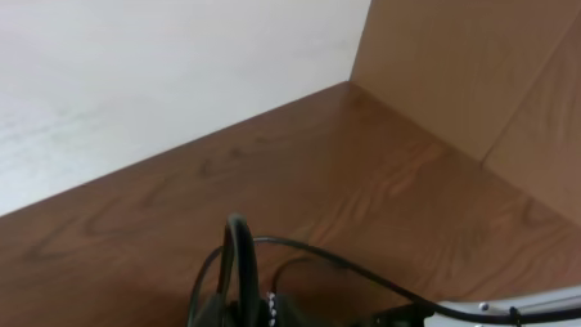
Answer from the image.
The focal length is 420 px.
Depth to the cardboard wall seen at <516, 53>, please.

867 mm

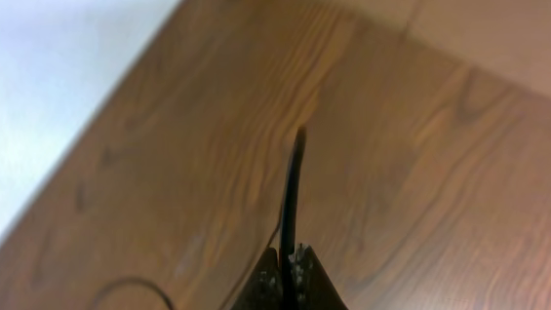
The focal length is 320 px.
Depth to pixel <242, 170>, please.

524 mm

